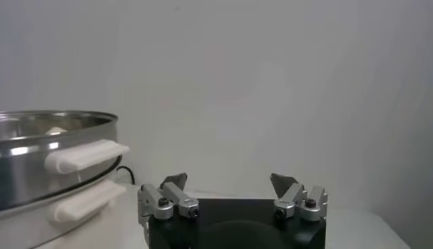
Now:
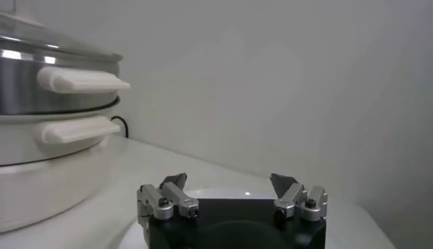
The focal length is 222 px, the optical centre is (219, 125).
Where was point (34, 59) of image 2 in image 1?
[40, 148]
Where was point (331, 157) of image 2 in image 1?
[334, 170]
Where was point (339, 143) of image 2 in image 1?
[338, 155]
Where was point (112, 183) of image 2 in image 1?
[126, 237]
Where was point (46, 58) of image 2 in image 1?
[50, 145]
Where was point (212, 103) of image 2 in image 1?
[210, 137]
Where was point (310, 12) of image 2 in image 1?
[285, 39]
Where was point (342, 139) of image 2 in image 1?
[340, 150]
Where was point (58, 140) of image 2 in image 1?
[70, 217]
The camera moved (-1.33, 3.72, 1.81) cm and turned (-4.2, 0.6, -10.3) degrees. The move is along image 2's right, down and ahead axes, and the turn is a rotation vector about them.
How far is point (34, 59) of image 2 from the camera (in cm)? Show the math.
In image 1: (40, 148)
Lens distortion: small
Without the rotation = (40, 148) rotated by (4.2, -0.6, 10.3) degrees = (36, 99)
Shift in y = 99 − 59 = 40 px
Pixels from centre = 99 − 125 = -26 px
Depth = (focal length × move down − pixels from centre × move ahead) ÷ shift = (222 × 3.72 − (-26) × 1.81) ÷ 40 = (825.84 − (-47.06)) ÷ 40 = 872.9 ÷ 40 = 21.8 cm
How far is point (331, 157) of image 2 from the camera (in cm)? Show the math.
In image 1: (334, 170)
Lens distortion: small
Without the rotation = (334, 170) rotated by (4.2, -0.6, 10.3) degrees = (321, 172)
Shift in y = 172 − 157 = 15 px
Pixels from centre = 172 − 125 = 47 px
Depth = (focal length × move down − pixels from centre × move ahead) ÷ shift = (222 × 3.72 − 47 × 1.81) ÷ 15 = (825.84 − 85.07) ÷ 15 = 740.77 ÷ 15 = 49.4 cm
